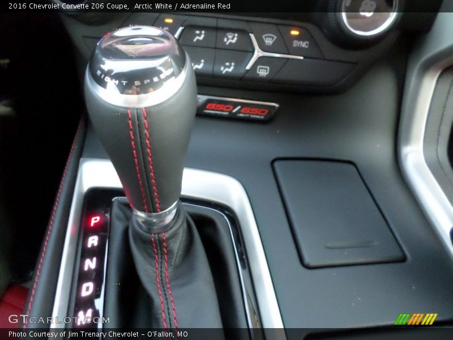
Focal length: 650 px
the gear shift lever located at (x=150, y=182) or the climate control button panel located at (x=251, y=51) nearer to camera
the gear shift lever
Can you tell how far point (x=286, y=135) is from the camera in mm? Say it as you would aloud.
five hundred one millimetres
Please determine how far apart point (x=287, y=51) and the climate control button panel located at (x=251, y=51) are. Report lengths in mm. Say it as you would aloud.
twenty-six millimetres
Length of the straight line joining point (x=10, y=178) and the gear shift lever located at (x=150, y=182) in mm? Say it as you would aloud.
one hundred ninety-two millimetres
